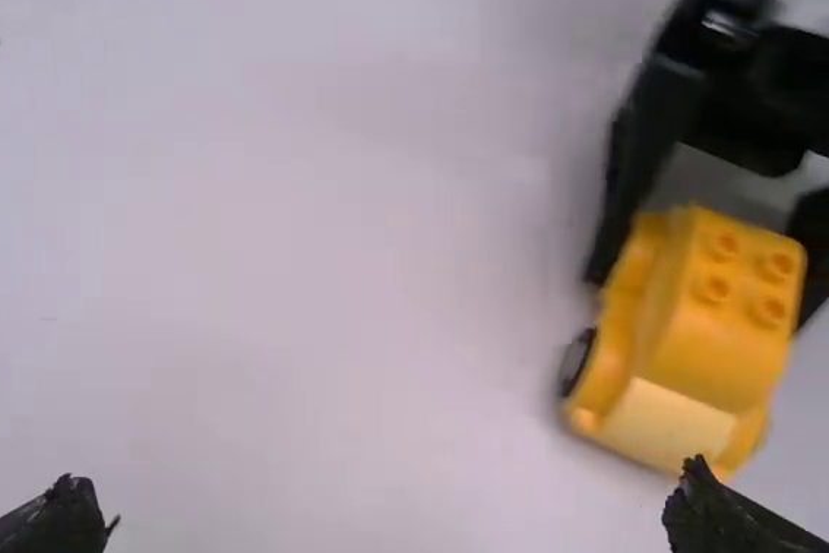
lateral correction for the yellow rounded block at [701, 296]: right
